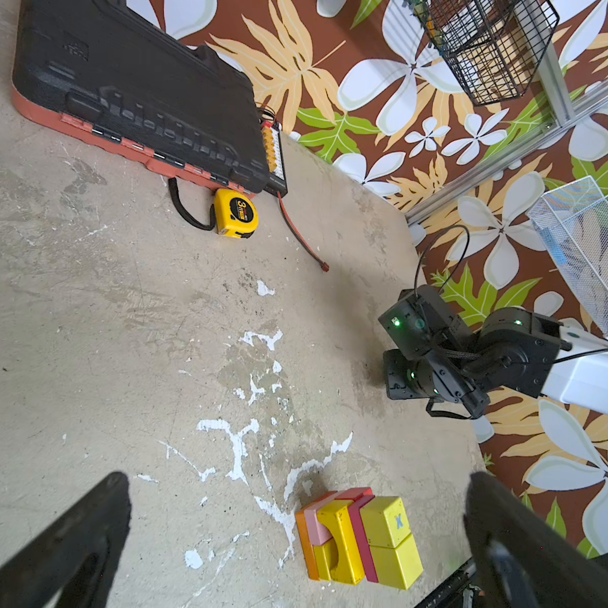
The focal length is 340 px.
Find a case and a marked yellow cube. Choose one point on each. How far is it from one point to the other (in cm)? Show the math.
Case: at (109, 83), depth ≈ 32.3 cm
Marked yellow cube: at (396, 562), depth ≈ 29.0 cm
Difference in the image plane ≈ 47.9 cm
Depth difference = 32.3 - 29.0 = 3.3 cm
Distance = √(difference in the image plane² + depth difference²) = √(47.9² + 3.3²) = 48.0 cm
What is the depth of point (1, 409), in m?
0.231
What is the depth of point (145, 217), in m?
0.364
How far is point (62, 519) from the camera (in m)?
0.074
